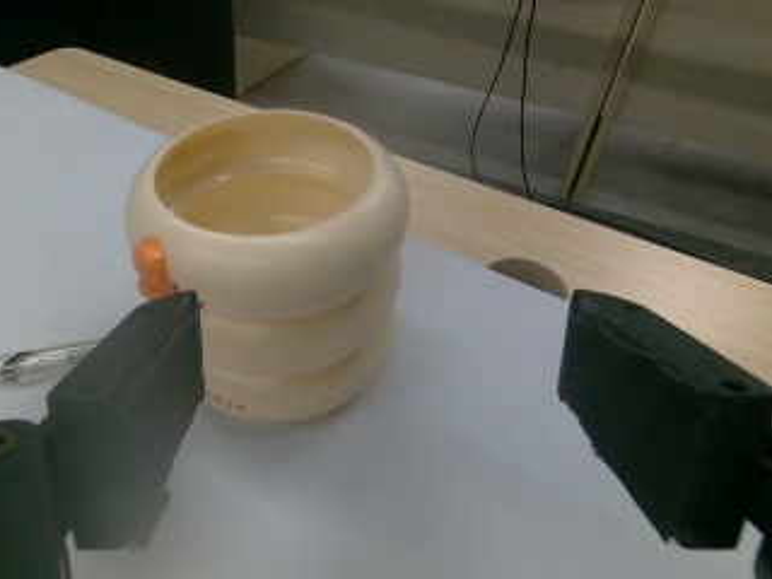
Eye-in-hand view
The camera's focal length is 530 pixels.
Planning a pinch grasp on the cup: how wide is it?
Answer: Roughly 0.097 metres.
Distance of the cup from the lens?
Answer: Roughly 0.165 metres.
